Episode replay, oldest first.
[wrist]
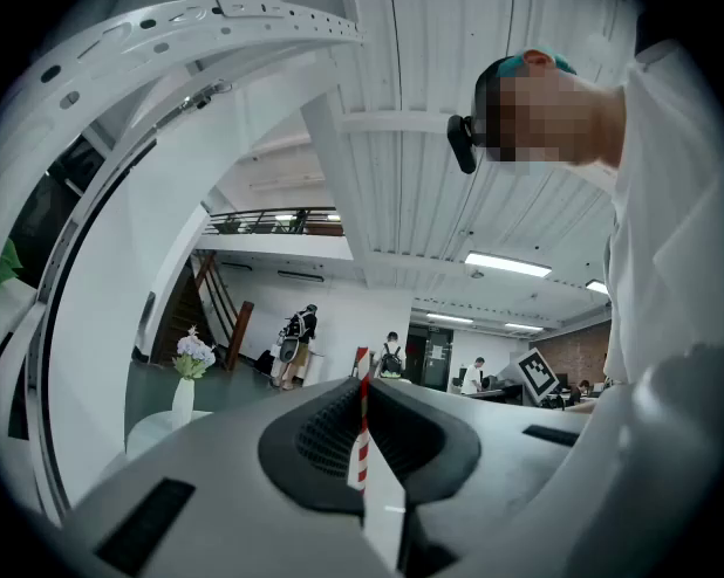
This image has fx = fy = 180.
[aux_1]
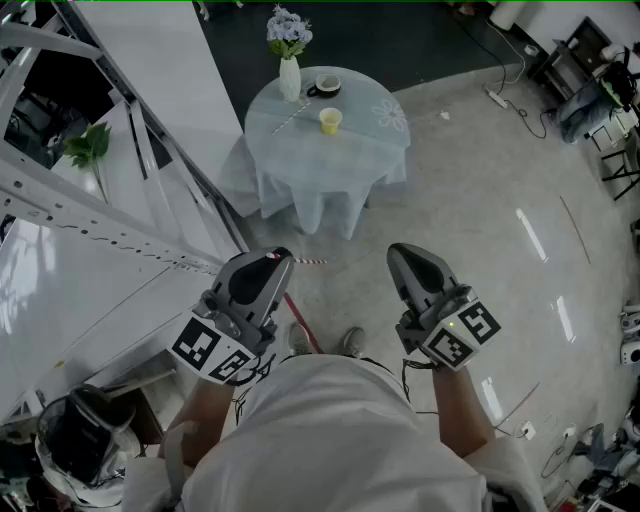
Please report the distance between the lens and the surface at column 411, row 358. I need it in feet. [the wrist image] 18.1 feet, roughly.
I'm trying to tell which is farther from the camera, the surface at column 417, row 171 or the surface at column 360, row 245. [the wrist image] The farther one is the surface at column 360, row 245.
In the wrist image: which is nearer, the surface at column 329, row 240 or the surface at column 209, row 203 It's the surface at column 329, row 240.
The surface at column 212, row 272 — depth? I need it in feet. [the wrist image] 11.4 feet, roughly.
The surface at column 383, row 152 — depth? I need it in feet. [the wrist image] It's roughly 4.6 feet from the lens.
